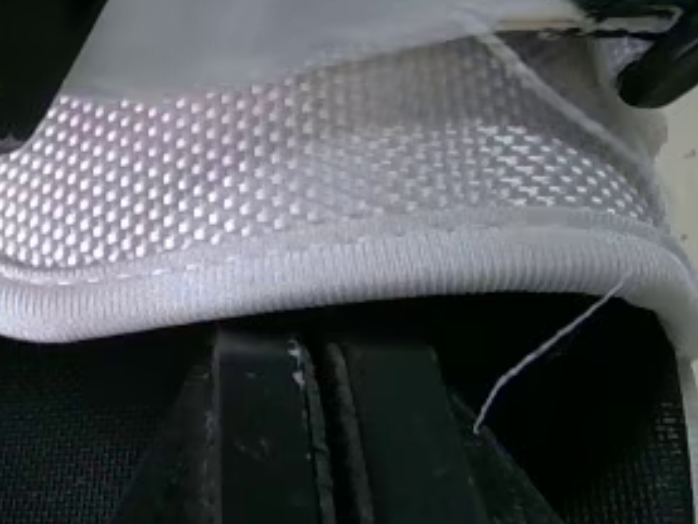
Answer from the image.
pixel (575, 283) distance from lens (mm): 94
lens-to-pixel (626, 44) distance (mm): 101
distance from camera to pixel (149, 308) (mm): 92
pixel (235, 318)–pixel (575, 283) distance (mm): 31
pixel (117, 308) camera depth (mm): 93
